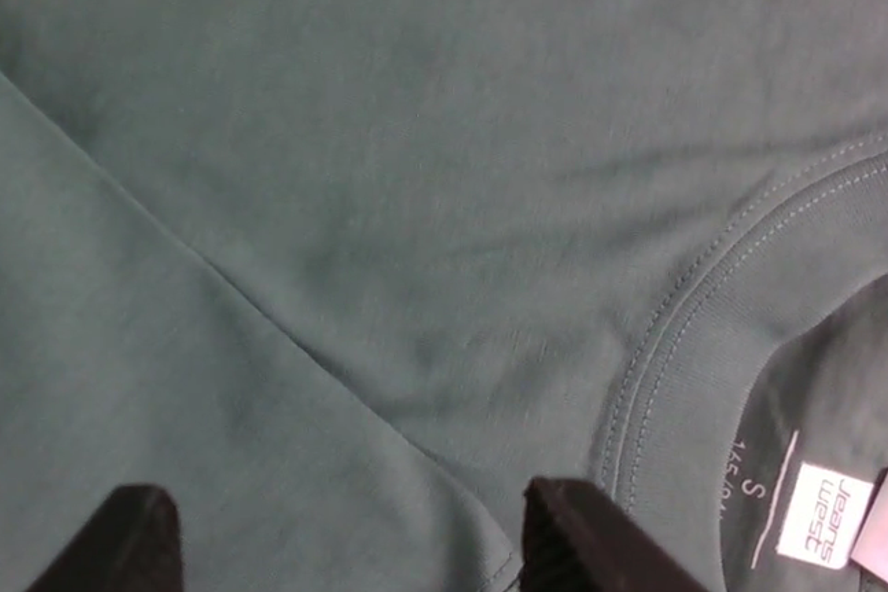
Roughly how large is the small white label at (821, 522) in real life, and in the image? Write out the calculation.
True size ≈ 1.9 cm
Edges: (809, 563), (838, 472)
Apparent size = √((838 − 809)² + (563 − 472)²) = 96 px
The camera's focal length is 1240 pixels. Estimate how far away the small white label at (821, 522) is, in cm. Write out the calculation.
Distance from the camera = focal length × true size ÷ apparent size = 1240 × 1.9 ÷ 96 = 24.5 cm
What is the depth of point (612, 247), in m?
0.276
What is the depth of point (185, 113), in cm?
26.5
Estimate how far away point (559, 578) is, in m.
0.103
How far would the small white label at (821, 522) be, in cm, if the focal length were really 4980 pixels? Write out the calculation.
Distance from the camera = focal length × true size ÷ apparent size = 4980 × 1.9 ÷ 96 = 98.6 cm
